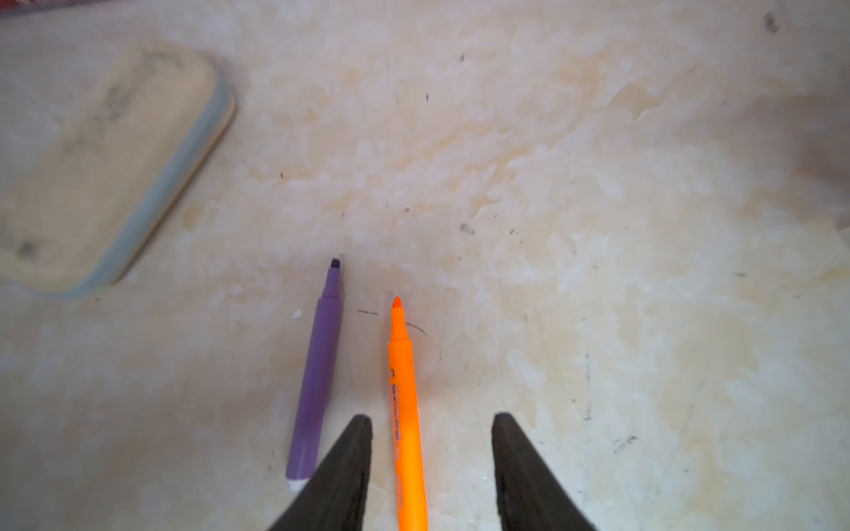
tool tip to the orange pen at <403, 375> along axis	0.064 m
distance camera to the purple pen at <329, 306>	0.185 m
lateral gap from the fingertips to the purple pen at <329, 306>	left: 0.062 m
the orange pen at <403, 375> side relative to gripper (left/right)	left
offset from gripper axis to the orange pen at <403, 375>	left: 0.015 m, down: 0.044 m
